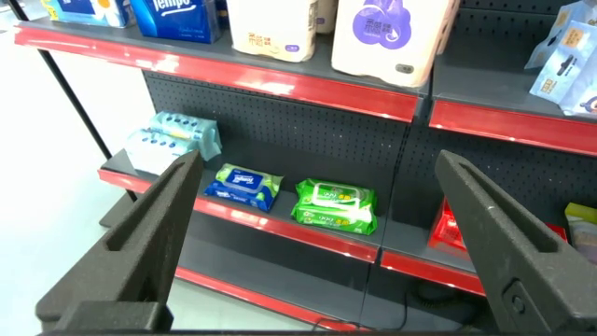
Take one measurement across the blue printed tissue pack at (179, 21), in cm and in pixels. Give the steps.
Actual span ≈ 15.2 cm
Edge pixels: (137, 21), (217, 21)
Span in pixels = 217 − 137 = 80 px
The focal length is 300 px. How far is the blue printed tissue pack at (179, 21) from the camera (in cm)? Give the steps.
Distance = focal length × actual span / span in pixels = 300 × 15.2 / 80 = 57.0 cm
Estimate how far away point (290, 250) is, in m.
1.04
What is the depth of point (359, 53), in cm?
45.0
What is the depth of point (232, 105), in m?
0.89
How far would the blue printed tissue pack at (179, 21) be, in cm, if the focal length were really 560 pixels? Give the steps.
Distance = focal length × actual span / span in pixels = 560 × 15.2 / 80 = 106.4 cm
